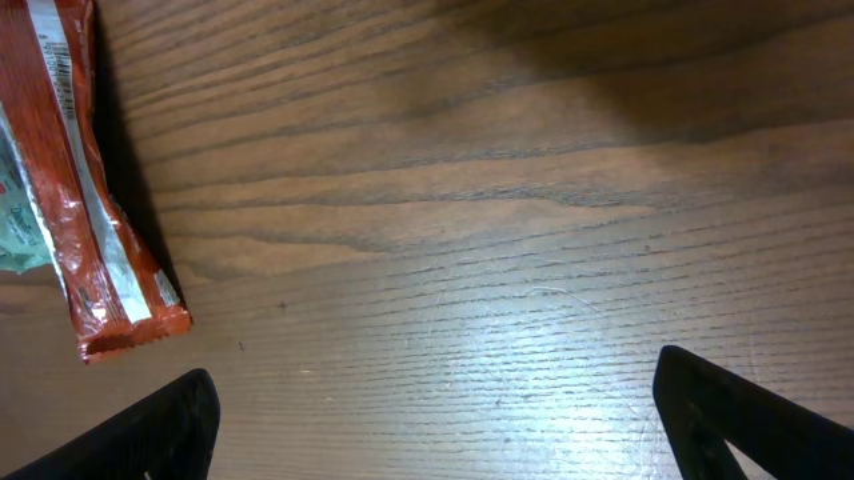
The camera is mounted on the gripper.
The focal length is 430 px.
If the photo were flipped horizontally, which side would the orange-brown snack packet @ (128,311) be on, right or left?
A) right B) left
A
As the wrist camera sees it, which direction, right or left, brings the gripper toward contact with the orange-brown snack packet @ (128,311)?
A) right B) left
B
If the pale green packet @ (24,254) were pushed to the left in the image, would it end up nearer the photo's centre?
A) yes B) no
B
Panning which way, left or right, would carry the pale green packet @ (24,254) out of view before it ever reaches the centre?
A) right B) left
A
